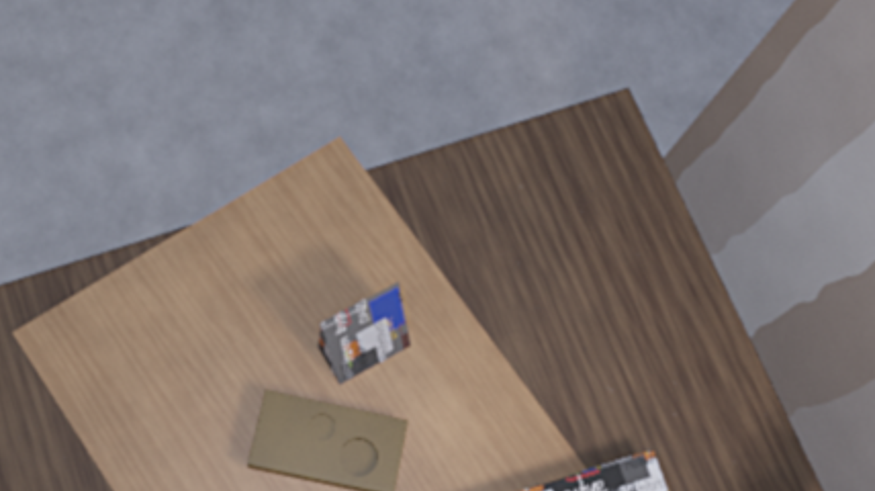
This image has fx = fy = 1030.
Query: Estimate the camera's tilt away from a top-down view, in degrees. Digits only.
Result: 21
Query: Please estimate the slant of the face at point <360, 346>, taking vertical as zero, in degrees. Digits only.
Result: 26
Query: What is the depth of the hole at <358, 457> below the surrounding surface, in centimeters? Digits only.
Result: 0.7
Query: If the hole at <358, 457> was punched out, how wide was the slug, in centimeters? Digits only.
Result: 2.9
